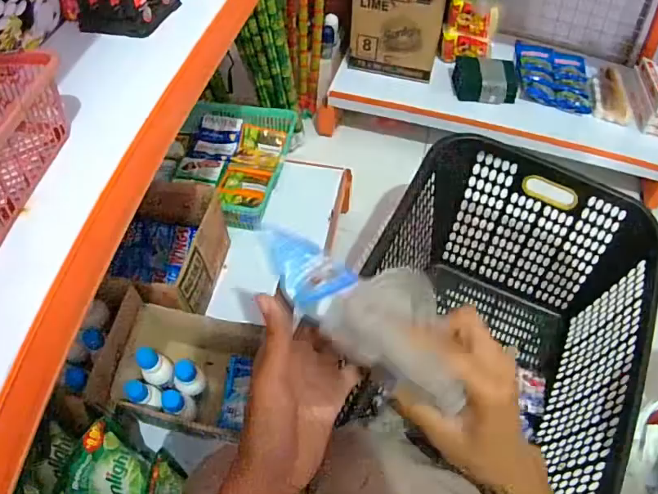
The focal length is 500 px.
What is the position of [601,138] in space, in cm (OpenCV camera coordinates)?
(67.0, -24.0, 107.6)

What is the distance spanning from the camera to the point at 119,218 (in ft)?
1.229

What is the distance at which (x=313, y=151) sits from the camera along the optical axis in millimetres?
1240

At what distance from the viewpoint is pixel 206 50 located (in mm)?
485

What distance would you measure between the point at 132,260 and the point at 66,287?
1.664 feet

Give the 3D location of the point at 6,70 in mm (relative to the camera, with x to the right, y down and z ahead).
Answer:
(-305, -157, 379)

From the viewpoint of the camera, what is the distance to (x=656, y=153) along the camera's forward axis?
1052mm

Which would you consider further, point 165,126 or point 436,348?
point 165,126

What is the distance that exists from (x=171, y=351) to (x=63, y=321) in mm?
474

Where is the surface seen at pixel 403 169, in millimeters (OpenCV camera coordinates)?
(173, -177, 1147)

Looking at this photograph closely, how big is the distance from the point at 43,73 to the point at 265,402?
0.947ft

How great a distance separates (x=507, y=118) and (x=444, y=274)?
0.385 metres

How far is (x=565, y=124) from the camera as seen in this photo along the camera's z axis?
1.086m

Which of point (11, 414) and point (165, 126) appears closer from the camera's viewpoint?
point (11, 414)

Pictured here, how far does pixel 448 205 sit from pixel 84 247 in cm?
71.6

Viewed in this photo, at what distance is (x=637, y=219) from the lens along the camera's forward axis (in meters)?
0.729

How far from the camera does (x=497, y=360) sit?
30.5 cm

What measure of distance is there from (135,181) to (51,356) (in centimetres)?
16.2

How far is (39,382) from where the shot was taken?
0.981 feet

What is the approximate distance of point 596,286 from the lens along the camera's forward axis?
0.861 meters
